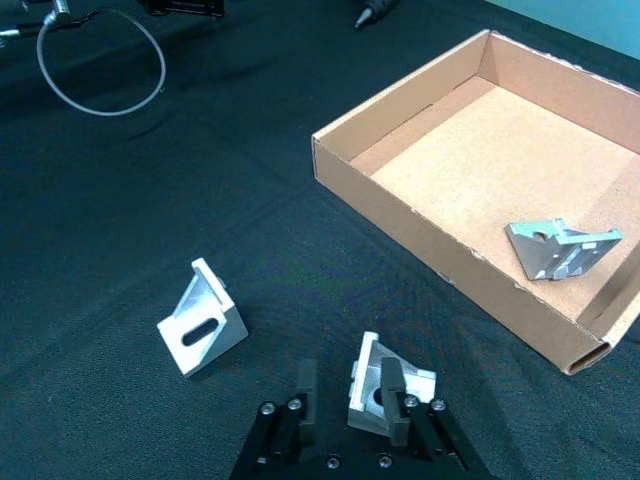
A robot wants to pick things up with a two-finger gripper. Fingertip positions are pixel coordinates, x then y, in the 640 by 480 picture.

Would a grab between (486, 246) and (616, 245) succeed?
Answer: Yes

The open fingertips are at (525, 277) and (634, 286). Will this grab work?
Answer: No

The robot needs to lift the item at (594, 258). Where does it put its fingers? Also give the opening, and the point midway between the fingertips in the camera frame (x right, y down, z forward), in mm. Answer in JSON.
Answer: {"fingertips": [[492, 254], [618, 254]], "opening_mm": 75, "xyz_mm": [140, 8, 232]}

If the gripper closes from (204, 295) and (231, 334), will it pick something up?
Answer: No

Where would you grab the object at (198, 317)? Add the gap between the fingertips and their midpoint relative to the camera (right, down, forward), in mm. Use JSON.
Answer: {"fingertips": [[173, 276], [246, 375]], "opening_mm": 76, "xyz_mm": [-61, 44, 214]}

